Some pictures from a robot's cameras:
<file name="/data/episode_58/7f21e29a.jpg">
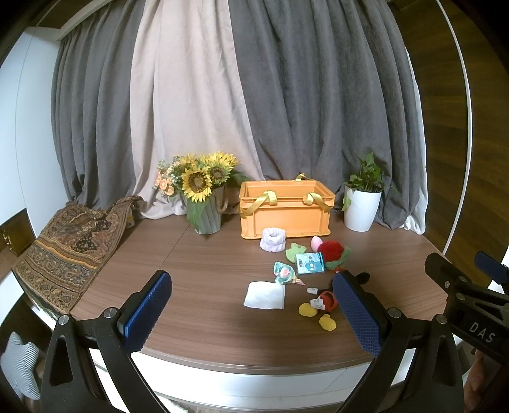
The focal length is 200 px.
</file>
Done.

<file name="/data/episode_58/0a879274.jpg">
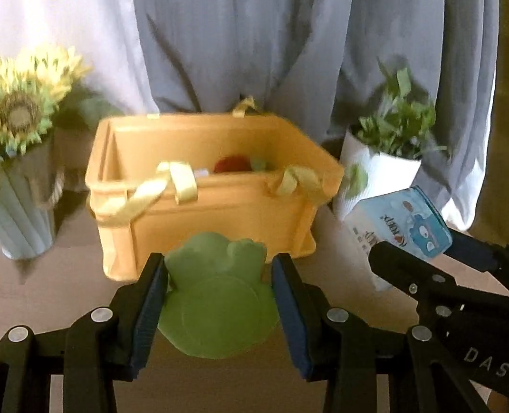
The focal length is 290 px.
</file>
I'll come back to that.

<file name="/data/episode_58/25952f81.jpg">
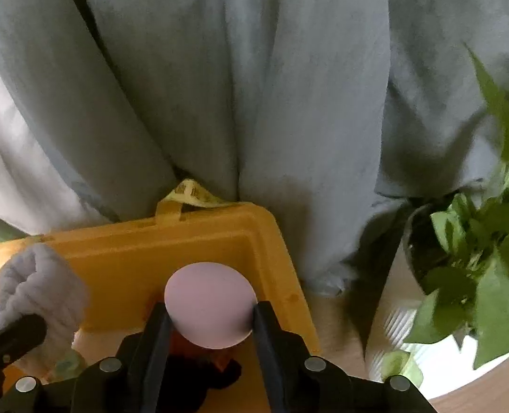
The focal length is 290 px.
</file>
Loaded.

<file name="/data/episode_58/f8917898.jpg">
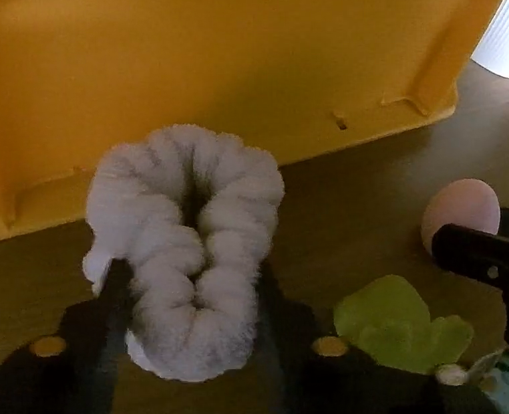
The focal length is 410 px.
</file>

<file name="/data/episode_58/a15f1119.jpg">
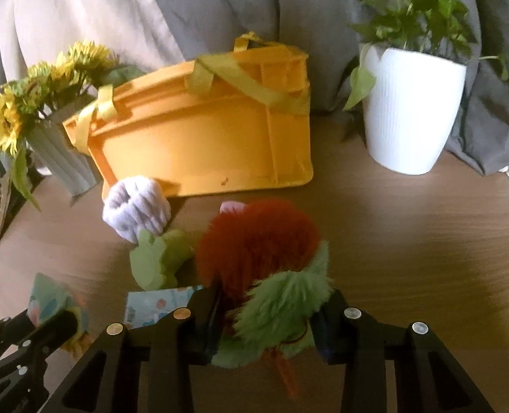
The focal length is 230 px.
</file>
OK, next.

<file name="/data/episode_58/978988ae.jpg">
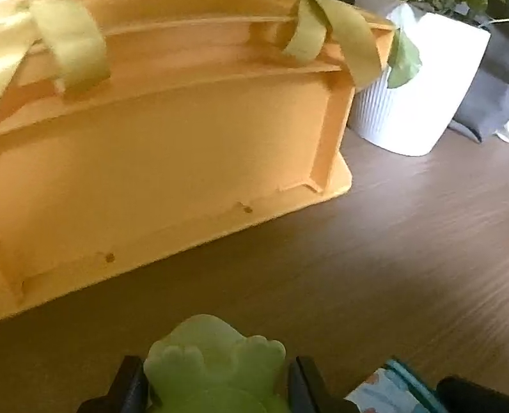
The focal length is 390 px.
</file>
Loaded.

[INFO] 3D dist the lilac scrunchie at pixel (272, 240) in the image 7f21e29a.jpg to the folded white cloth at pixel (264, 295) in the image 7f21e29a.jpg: 16.8 cm
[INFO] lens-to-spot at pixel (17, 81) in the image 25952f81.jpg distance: 13.6 cm
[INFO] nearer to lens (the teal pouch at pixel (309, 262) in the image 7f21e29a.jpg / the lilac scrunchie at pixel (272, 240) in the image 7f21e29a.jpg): the teal pouch
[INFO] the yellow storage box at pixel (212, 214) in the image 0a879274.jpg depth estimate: 31.3 cm
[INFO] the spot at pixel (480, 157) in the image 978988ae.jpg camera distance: 43.1 cm
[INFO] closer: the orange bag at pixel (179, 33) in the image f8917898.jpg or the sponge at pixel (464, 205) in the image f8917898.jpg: the orange bag
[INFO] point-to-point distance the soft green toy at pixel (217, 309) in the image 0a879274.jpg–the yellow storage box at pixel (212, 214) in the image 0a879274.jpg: 21.1 cm
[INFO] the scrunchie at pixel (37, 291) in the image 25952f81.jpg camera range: 11.9 cm
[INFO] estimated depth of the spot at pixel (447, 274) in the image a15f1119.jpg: 14.4 cm
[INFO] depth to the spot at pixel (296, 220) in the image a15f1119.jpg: 9.7 cm
